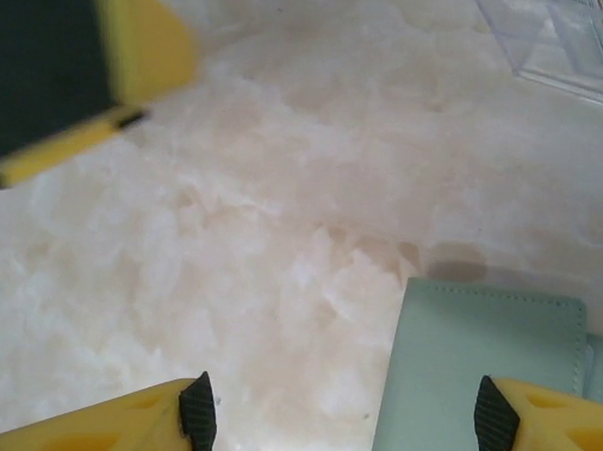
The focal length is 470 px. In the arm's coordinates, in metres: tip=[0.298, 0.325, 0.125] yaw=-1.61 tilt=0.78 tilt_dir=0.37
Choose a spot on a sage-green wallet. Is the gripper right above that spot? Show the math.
Sage-green wallet: pixel (461, 332)
Going straight down, the gripper lands at: (439, 373)
Offset right in the picture ≈ 0.010 m
Offset up in the picture ≈ 0.015 m
Picture right, in the arm's axes = (cos(yaw), sin(yaw)) = (cos(-1.61), sin(-1.61)) = (-0.039, -0.999)
Picture up, in the arm's axes = (-sin(yaw), cos(yaw)) = (0.999, -0.039)
Move = offset right × picture right + offset up × picture up = 0.010 × (-0.039, -0.999) + 0.015 × (0.999, -0.039) = (0.015, -0.011) m
Target = tip + move = (0.298, 0.325) + (0.015, -0.011) = (0.313, 0.314) m
Distance to move = √(0.015² + (-0.011)²) = 0.019 m
Lined up (within 0.02 m)? 0.019 < 0.02, so yes
